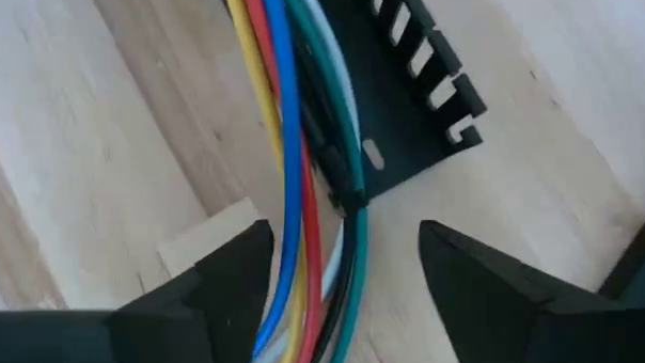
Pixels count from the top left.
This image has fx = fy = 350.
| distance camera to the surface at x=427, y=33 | 11.7 centimetres. |
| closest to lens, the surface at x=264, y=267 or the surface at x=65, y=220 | The surface at x=264, y=267. |
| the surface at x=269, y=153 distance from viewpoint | 14.5 centimetres. |
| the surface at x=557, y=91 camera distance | 14.0 centimetres. |
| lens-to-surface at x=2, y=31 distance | 15.4 centimetres. |
